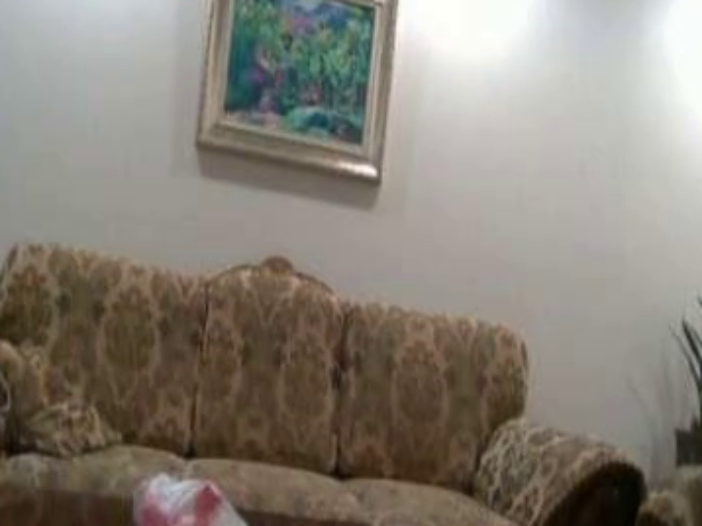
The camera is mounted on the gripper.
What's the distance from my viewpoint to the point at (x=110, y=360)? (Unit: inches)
Approximately 89.4 inches
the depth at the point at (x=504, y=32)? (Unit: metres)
Approximately 2.998 metres
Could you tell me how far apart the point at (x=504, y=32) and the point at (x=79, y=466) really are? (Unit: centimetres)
Approximately 227.4 centimetres
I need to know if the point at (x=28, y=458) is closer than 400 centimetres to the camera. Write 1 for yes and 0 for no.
1
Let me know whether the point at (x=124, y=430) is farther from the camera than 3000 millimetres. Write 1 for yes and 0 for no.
0
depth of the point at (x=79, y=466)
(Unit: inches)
Approximately 68.6 inches
